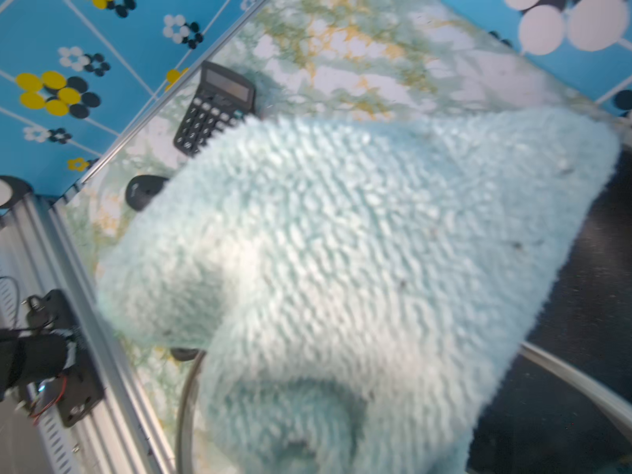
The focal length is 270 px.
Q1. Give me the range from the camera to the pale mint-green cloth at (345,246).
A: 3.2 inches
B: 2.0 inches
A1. B

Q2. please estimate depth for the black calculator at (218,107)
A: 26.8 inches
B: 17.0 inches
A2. B

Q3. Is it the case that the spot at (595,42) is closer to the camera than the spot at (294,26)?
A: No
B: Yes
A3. B

